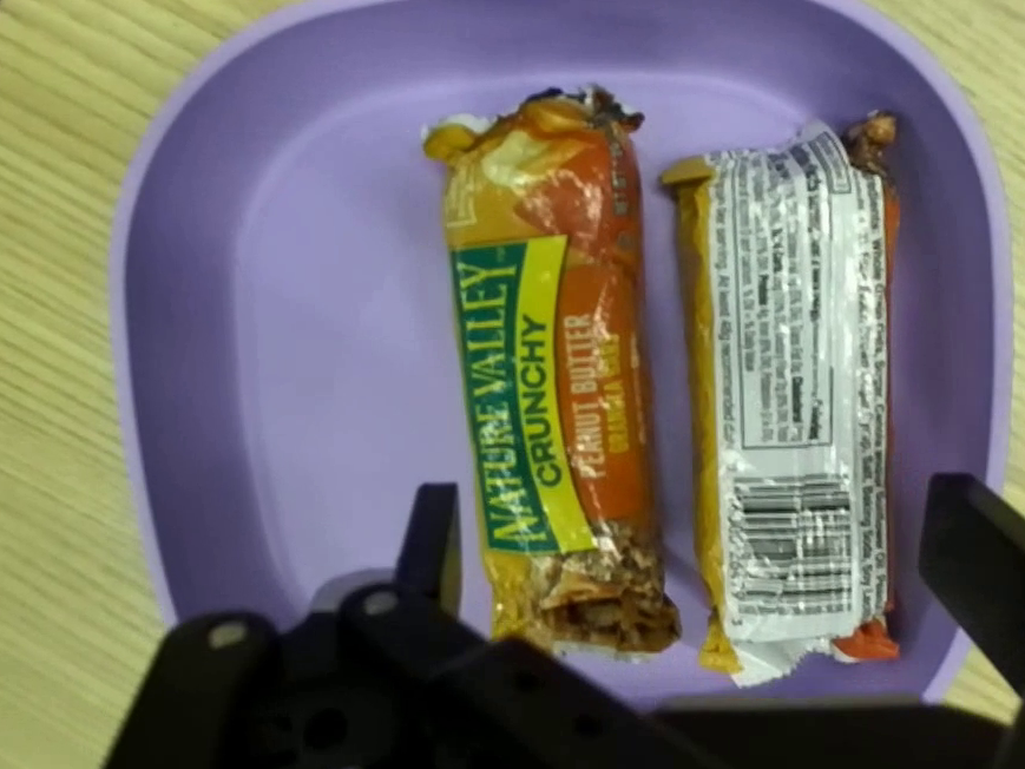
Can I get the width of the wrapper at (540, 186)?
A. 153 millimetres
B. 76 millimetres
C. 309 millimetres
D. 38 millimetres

D

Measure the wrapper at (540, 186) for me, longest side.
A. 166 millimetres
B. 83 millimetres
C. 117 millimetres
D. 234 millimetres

C

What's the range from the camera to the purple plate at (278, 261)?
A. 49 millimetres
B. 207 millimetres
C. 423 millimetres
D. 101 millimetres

B

